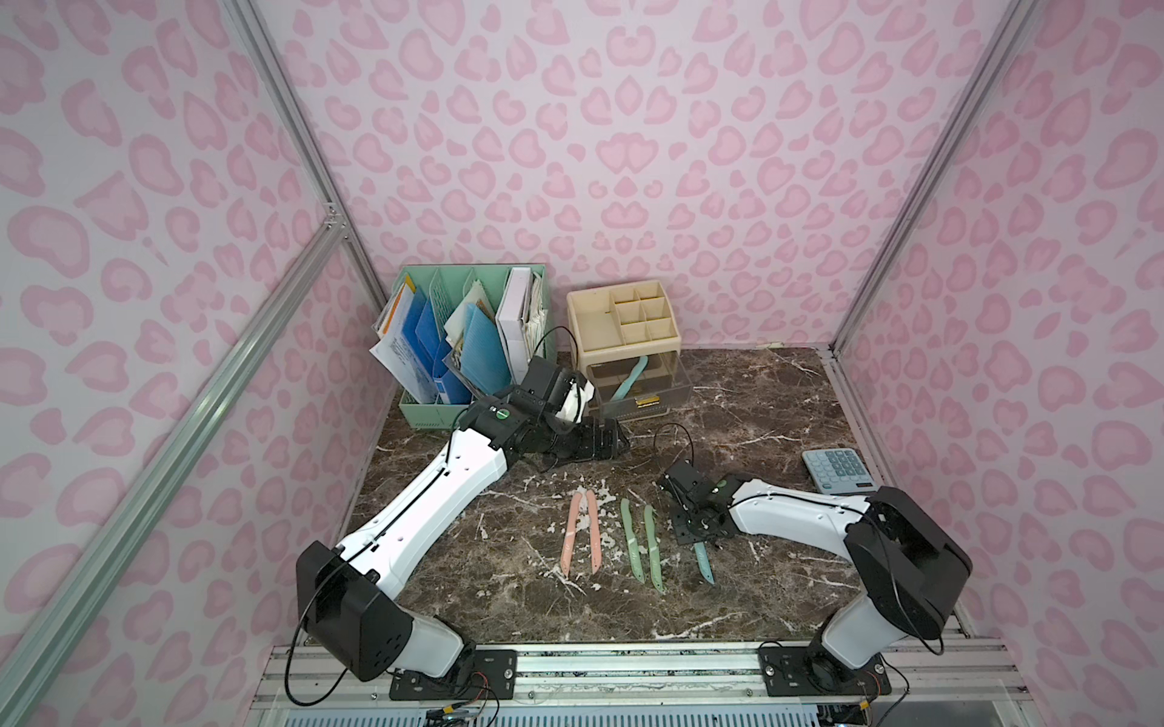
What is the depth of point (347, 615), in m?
0.397
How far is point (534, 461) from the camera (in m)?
1.020
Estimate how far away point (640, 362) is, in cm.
96.5
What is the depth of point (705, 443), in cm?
104.5
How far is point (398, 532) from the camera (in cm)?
44.1
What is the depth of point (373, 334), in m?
0.925
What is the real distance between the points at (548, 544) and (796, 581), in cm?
47.4
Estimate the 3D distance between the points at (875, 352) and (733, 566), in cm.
67.0
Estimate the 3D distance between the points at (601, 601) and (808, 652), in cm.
34.3
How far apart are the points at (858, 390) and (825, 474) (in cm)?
35.7
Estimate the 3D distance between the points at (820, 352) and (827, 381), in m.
0.120
